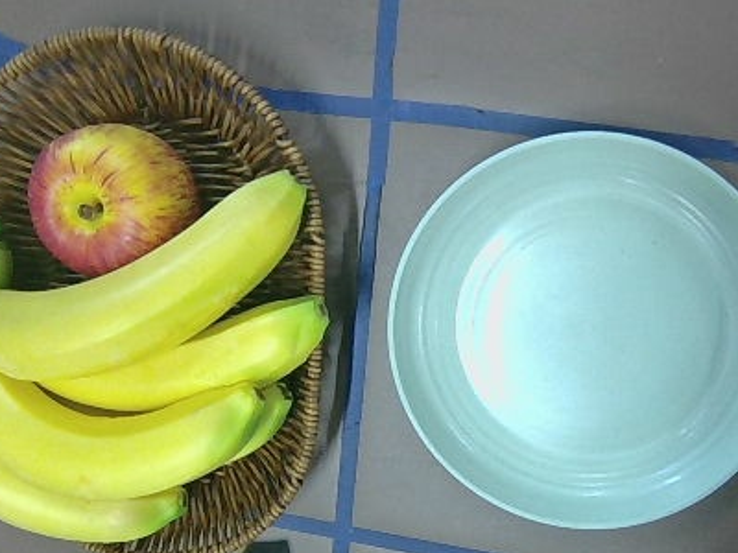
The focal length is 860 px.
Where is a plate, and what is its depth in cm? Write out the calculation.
Location: (595, 321)
Edges: (592, 131), (592, 528)
Apparent size = 528 - 131 = 397 px
True size: about 19.6 cm
Depth = focal length * true size / apparent size = 860 * 19.6 / 397 = 42.5 cm
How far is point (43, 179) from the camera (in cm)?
39.2
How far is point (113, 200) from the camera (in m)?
0.389
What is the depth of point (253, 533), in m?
0.454
